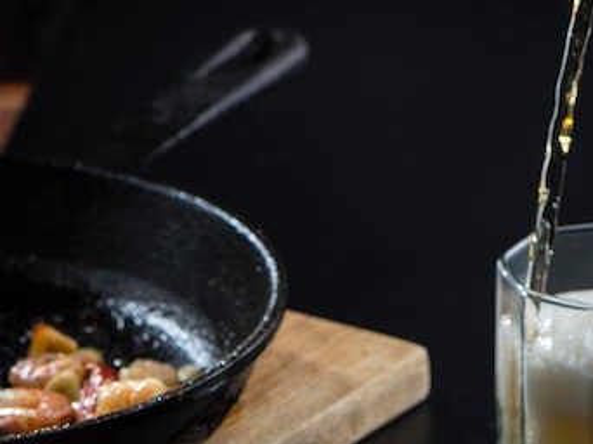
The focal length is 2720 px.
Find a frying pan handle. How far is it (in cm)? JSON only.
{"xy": [202, 96], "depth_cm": 124.2}
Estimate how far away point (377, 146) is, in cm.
140.6
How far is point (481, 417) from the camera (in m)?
1.126
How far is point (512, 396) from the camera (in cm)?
101.8
